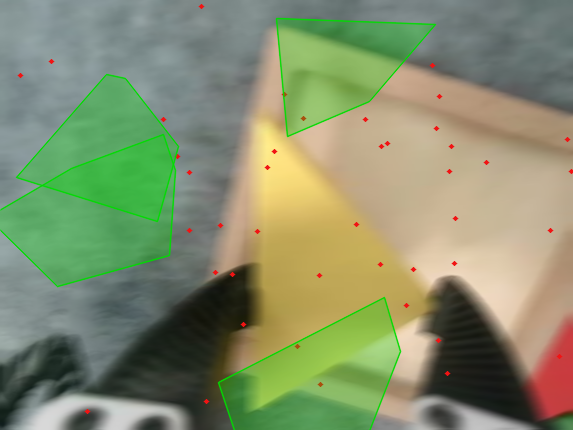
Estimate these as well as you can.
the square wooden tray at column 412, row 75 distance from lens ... 12.8 centimetres
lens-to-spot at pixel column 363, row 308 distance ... 11.4 centimetres
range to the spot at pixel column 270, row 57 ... 13.0 centimetres
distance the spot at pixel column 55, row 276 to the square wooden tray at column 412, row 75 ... 15.5 centimetres
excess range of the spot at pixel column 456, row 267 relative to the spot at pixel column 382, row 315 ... 3.3 centimetres
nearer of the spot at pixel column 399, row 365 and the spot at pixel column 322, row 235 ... the spot at pixel column 322, row 235
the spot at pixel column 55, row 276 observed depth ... 16.4 centimetres
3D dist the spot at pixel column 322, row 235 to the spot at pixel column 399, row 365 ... 8.3 centimetres
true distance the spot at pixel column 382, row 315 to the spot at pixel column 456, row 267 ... 4.8 centimetres
